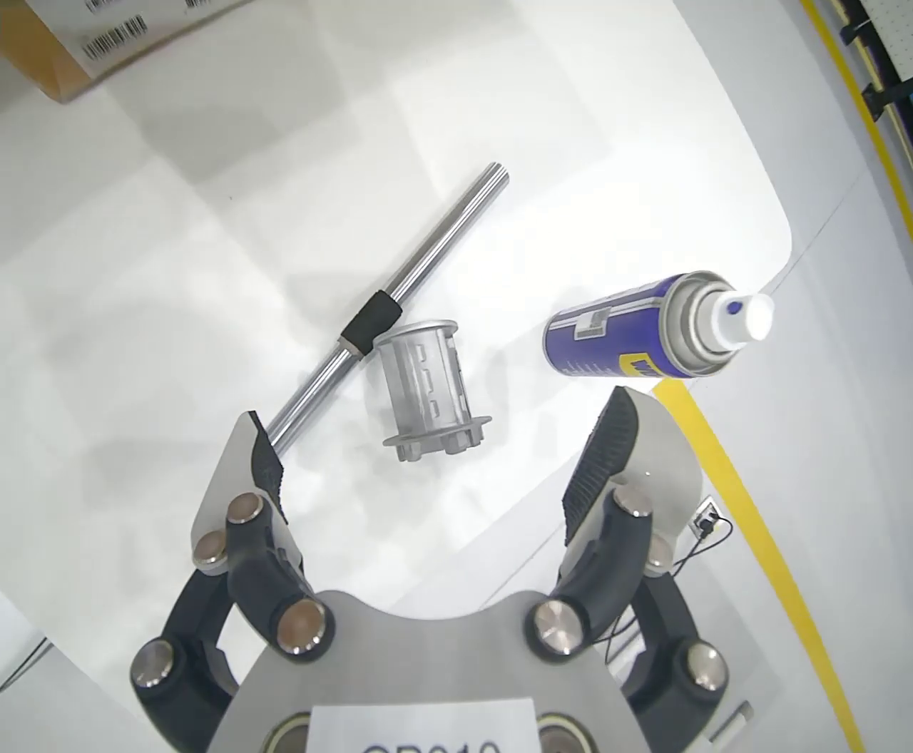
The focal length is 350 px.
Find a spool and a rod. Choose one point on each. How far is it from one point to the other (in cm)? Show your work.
Spool: pixel (427, 388), depth ≈ 19.4 cm
Rod: pixel (421, 265), depth ≈ 20.7 cm
Offset in the image plane ≈ 7.5 cm
Depth offset = 20.7 - 19.4 = 1.3 cm
Total distance = √(offset in the image plane² + depth offset²) = √(7.5² + 1.3²) = 7.6 cm
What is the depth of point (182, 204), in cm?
18.4
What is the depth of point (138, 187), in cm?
17.8
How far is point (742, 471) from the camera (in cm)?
109.8
